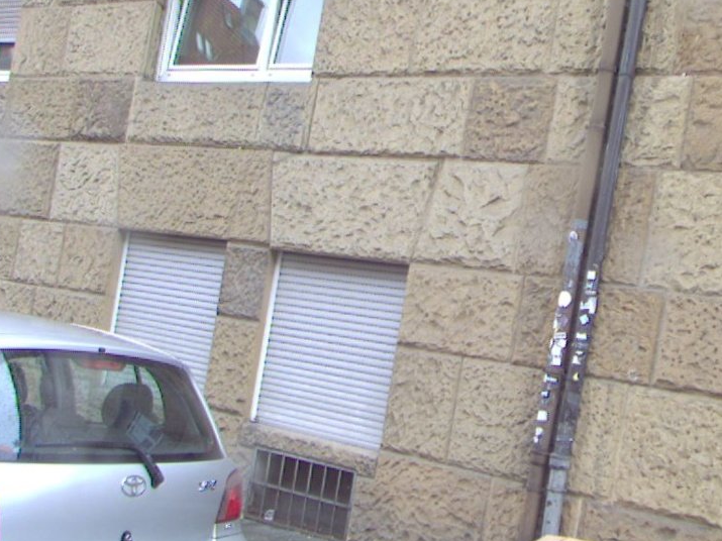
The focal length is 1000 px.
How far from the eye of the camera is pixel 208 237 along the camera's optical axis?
8903 millimetres

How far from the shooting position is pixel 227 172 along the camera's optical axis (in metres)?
8.85

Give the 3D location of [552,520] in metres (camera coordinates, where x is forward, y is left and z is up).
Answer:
(6.42, -1.27, -1.59)

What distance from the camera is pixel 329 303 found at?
26.6 feet

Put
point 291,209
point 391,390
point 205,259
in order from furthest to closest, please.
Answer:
1. point 205,259
2. point 291,209
3. point 391,390

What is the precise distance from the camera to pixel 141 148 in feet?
31.3

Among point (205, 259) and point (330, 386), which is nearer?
point (330, 386)

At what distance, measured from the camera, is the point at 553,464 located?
6448 millimetres

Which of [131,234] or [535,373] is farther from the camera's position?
[131,234]

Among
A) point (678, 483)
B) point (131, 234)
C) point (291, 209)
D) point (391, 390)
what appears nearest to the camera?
point (678, 483)

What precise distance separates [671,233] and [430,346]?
195cm

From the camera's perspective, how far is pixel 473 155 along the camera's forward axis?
24.3ft

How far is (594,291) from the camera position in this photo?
6572 mm

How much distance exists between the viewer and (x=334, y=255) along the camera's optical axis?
7979 millimetres

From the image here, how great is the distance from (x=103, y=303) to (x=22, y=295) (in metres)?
1.17

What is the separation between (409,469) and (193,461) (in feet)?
11.6

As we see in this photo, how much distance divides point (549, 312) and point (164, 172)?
161 inches

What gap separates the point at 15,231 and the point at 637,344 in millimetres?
6716

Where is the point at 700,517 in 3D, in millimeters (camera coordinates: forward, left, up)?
(5959, -2121, -1478)

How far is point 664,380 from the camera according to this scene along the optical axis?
245 inches

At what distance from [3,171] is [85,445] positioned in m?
7.71

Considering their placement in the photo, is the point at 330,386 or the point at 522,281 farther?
the point at 330,386

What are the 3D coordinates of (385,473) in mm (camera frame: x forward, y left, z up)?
(7396, -189, -1470)
